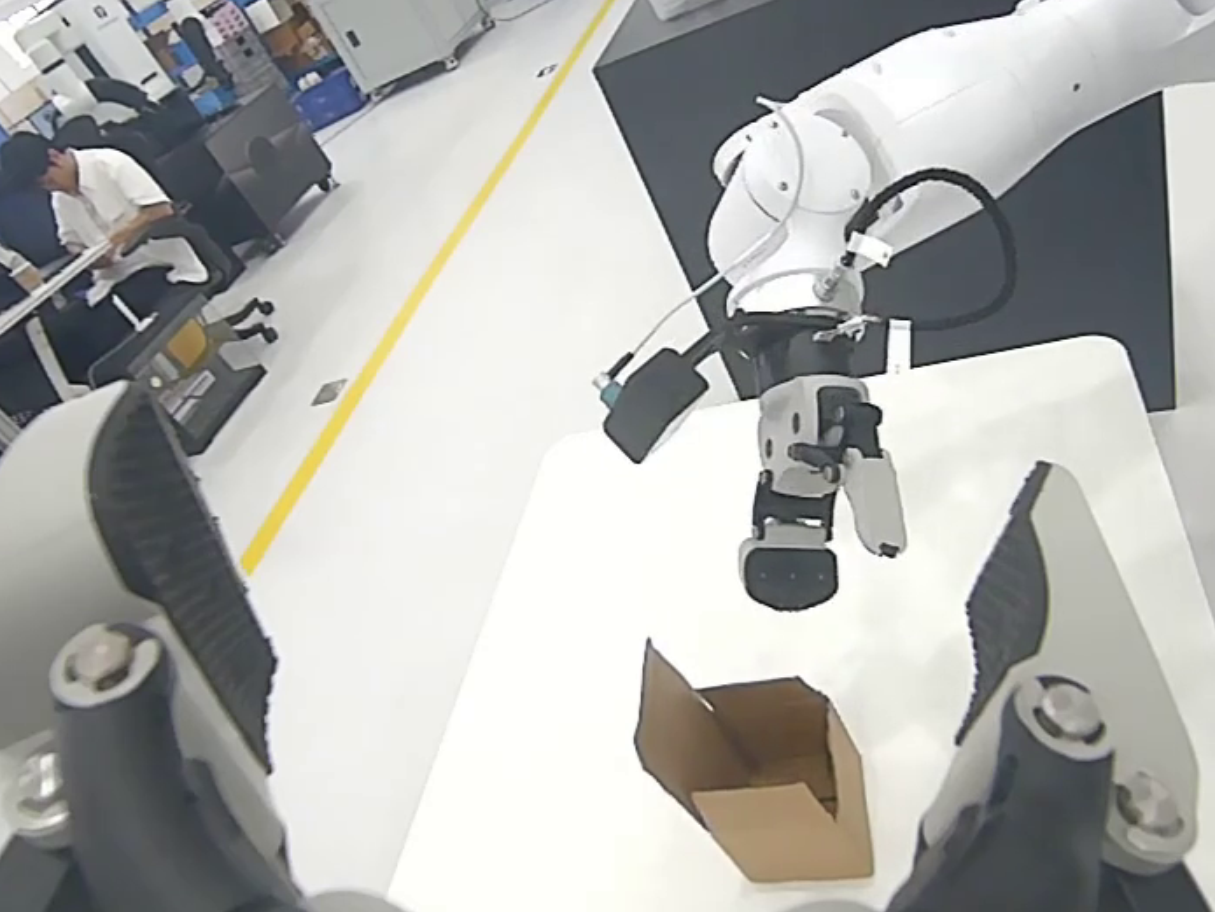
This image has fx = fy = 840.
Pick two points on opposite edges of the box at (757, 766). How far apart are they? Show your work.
Physical size ≈ 11.6 cm
Opposite edges: (733, 864), (779, 680)
Apparent size = √((779 − 733)² + (864 − 680)²) = 190 px
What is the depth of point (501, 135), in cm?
432.3
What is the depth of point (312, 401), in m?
2.981
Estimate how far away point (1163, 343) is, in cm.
135.3
